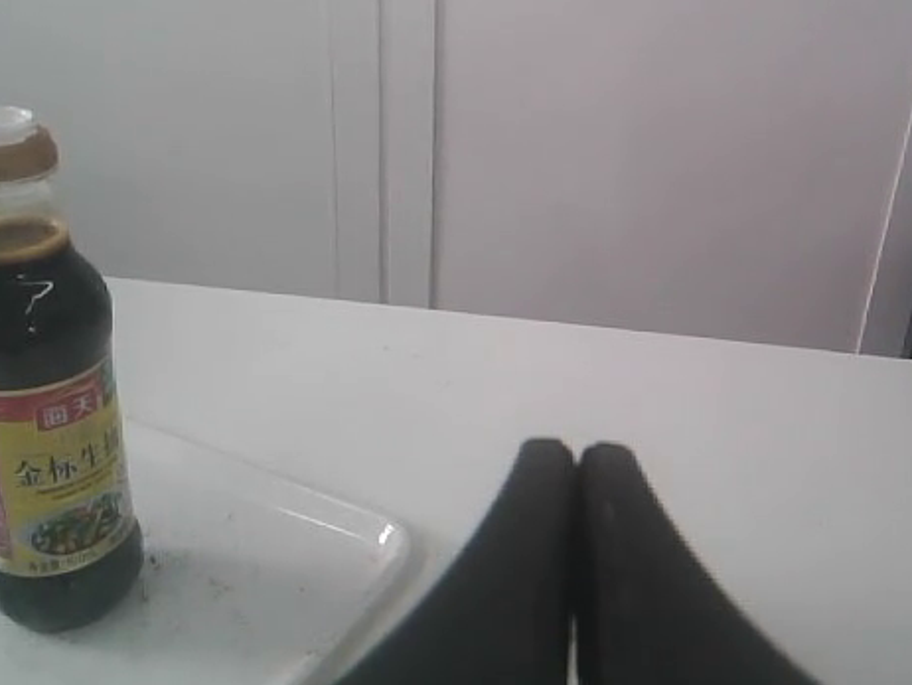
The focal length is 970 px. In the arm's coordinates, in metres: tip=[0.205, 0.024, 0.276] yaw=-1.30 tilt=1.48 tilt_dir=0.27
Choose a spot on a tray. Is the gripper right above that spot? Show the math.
Tray: at (281, 587)
Spot straight below the gripper: below the picture
Gap right in the picture ≈ -0.134 m
Gap up in the picture ≈ 0.271 m
Picture right, in the arm's axes = (cos(yaw), sin(yaw)) = (cos(-1.30), sin(-1.30)) = (0.267, -0.964)
Picture up, in the arm's axes = (-sin(yaw), cos(yaw)) = (0.964, 0.267)
Move = gap right × picture right + gap up × picture up = -0.134 × (0.267, -0.964) + 0.271 × (0.964, 0.267) = (0.225, 0.202) m
Goal = tip + move = (0.205, 0.024) + (0.225, 0.202) = (0.430, 0.226) m
Distance to move = √(0.225² + 0.202²) = 0.302 m
Lined up (within 0.02 m)? 0.302 ≥ 0.02, so no
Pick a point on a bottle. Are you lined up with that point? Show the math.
Bottle: at (38, 380)
Spot straight below the gripper: below the picture
Gap right in the picture ≈ -0.210 m
Gap up in the picture ≈ 0.244 m
Picture right, in the arm's axes = (cos(yaw), sin(yaw)) = (cos(-1.30), sin(-1.30)) = (0.267, -0.964)
Picture up, in the arm's axes = (-sin(yaw), cos(yaw)) = (0.964, 0.267)
Move = gap right × picture right + gap up × picture up = -0.210 × (0.267, -0.964) + 0.244 × (0.964, 0.267) = (0.179, 0.268) m
Goal = tip + move = (0.205, 0.024) + (0.179, 0.268) = (0.384, 0.292) m
Distance to move = √(0.179² + 0.268²) = 0.322 m
Lined up (within 0.02 m)? 0.322 ≥ 0.02, so no
